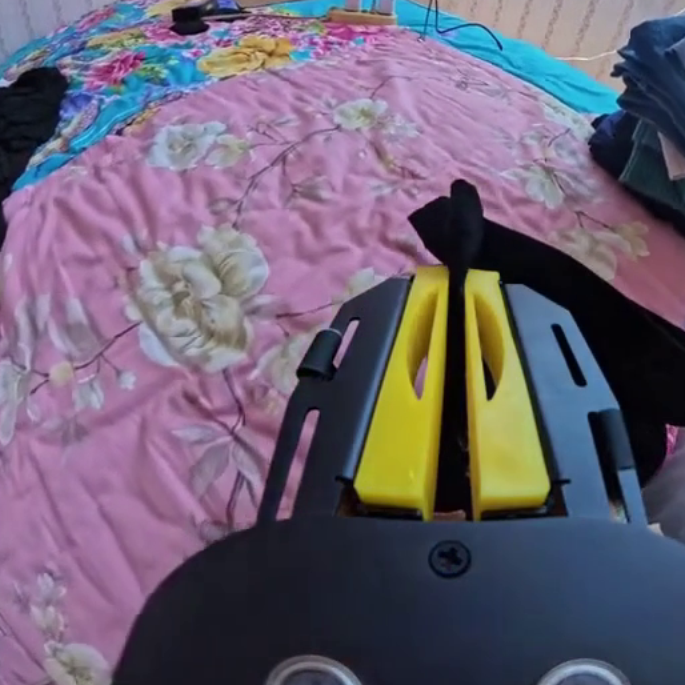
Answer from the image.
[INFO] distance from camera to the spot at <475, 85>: 619 mm
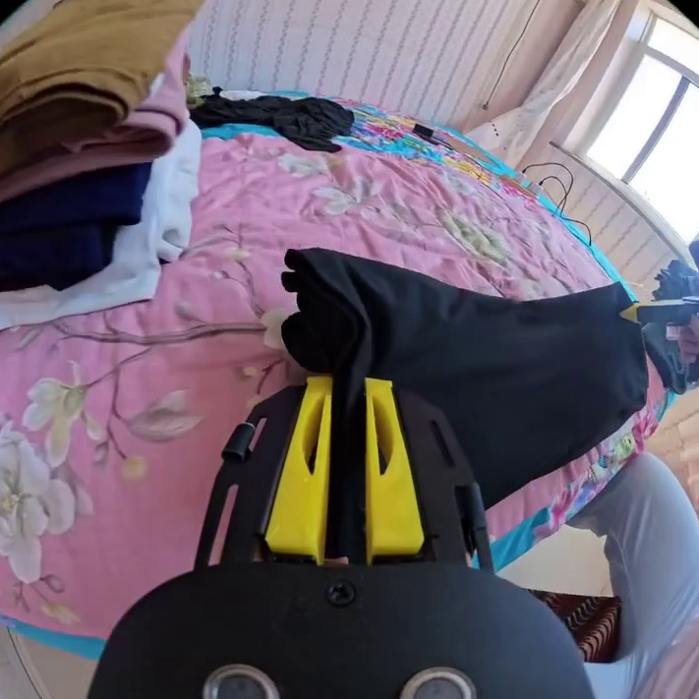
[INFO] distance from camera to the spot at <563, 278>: 543 mm
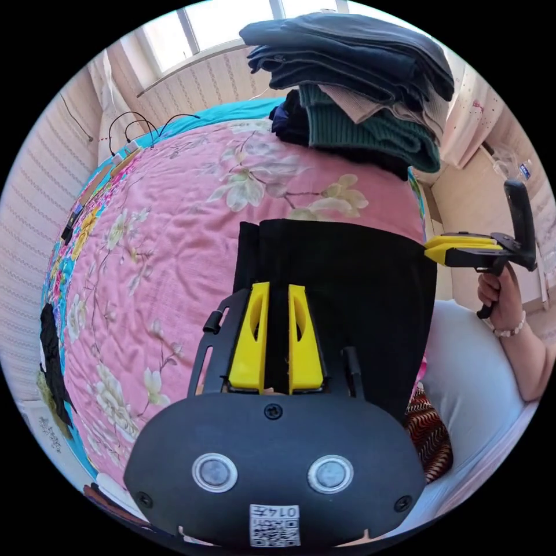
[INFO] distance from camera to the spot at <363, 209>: 201 mm
